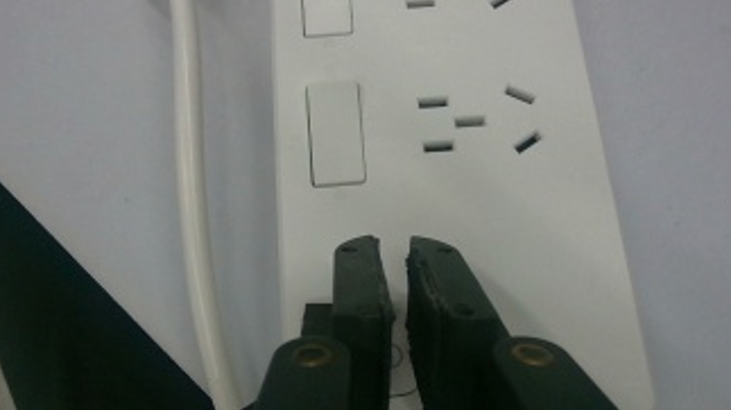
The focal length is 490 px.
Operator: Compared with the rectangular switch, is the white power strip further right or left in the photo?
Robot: right
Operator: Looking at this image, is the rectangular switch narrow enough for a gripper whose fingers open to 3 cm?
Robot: Yes.
